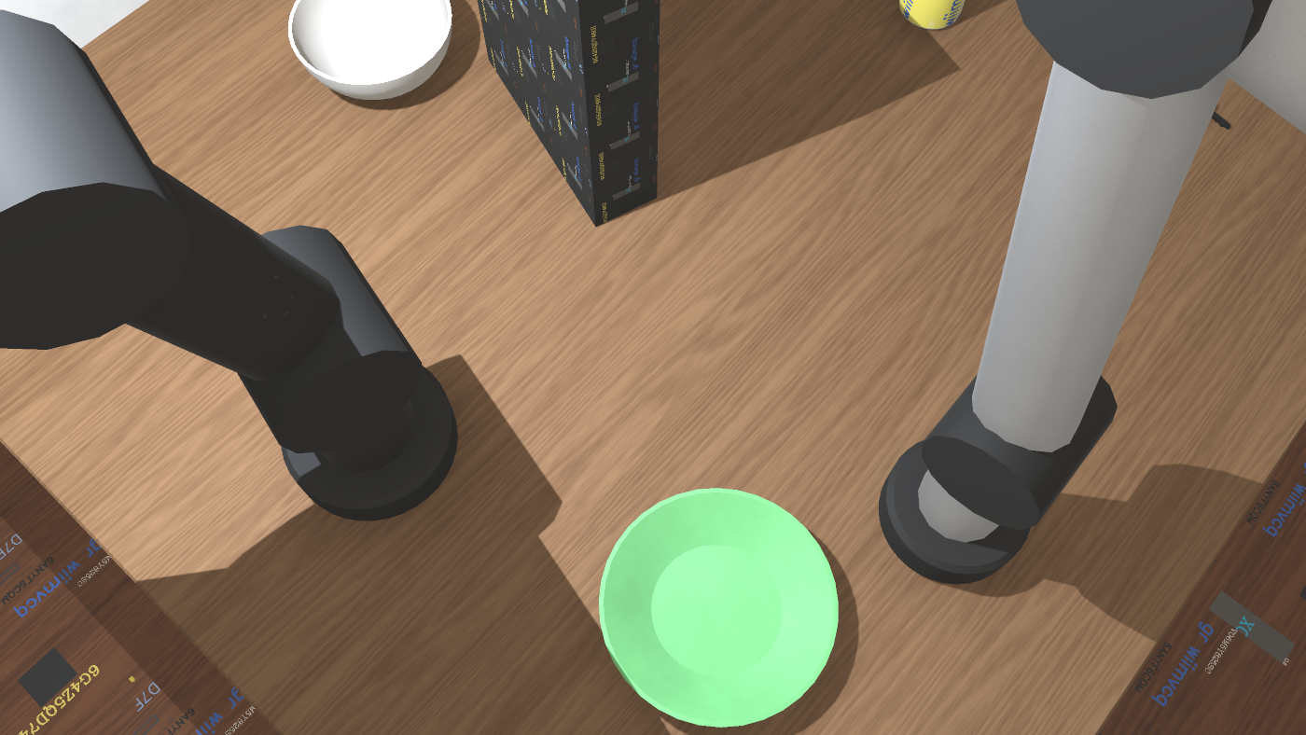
(1) The bowl at (370, 43) closer than 210 cm to the lens? Return JSON.
Solution: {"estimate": true}
(2) Point (80, 87) is how far from the bowl at (370, 43) (cm)? Return JSON.
Solution: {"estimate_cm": 53.5}
(3) As seen in the photo, which lies farther from the camera: point (651, 693) or point (23, 357)? Return JSON.
Solution: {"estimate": "point (23, 357)"}
(4) Estimate how far from the lens the plate at (718, 607) is. In cm, please. Return JSON.
Solution: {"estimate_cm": 72.3}
(5) If you measured from the camera, how much farther would point (423, 489) be than point (80, 87) (cm)? Return JSON.
Solution: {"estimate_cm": 32.1}
(6) Is point (1150, 52) farther from the camera than point (383, 499)? Return JSON.
Solution: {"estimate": false}
(7) Can you tell how far point (10, 204) is from the camera (cm)? Return JSON.
Solution: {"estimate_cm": 36.9}
